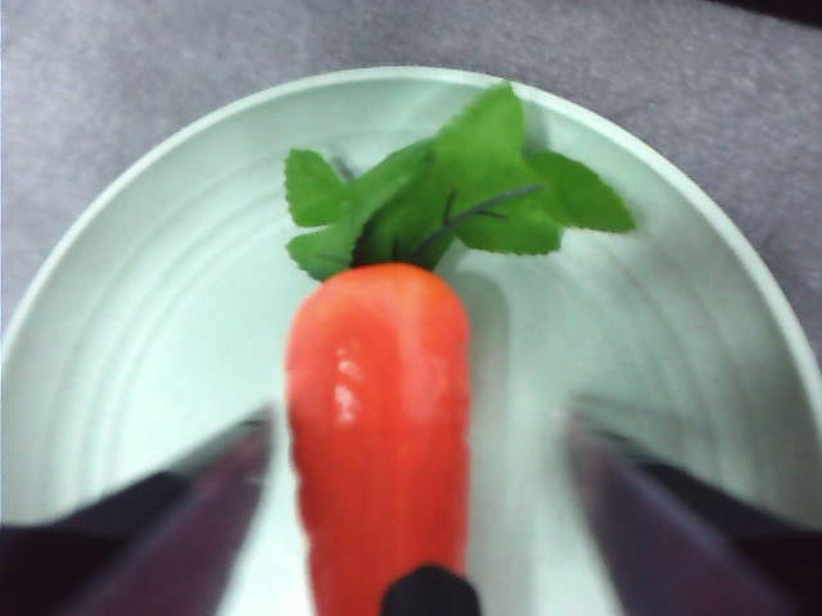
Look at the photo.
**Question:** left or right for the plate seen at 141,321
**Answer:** left

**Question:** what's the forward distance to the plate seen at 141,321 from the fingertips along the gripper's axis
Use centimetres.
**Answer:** 4.3

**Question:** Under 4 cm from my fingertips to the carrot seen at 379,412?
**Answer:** Yes.

